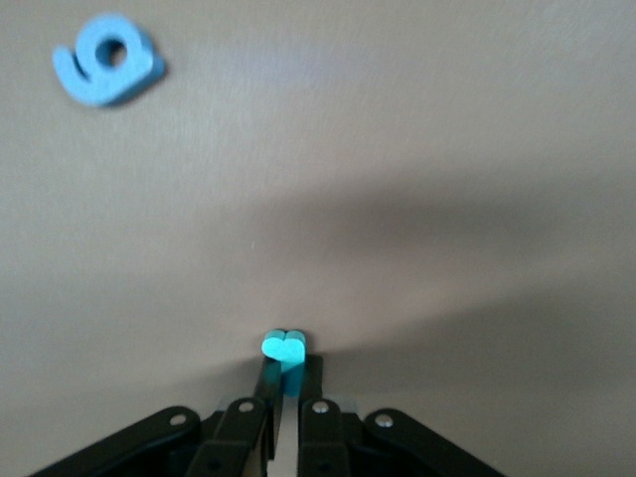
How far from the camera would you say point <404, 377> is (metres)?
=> 0.160 m
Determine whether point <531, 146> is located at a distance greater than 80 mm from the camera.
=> Yes
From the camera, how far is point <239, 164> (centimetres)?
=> 14.6 cm
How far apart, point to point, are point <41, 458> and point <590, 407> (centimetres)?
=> 24.1 cm
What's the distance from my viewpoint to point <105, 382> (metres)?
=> 0.165 m
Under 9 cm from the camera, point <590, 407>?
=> No
